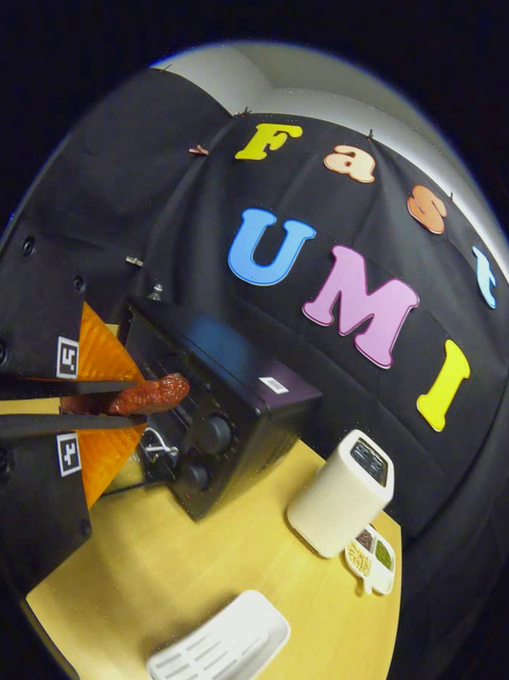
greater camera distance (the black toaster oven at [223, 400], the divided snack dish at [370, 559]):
divided snack dish
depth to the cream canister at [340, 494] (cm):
25.5
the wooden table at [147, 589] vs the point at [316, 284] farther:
point at [316, 284]
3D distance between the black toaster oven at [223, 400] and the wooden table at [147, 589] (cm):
21.7
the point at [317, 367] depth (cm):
75.8
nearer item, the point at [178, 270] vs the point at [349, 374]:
point at [349, 374]
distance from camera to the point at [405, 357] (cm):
63.9
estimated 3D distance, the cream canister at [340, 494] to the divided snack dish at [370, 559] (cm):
22.7
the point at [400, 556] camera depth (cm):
30.9
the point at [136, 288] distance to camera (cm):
99.1
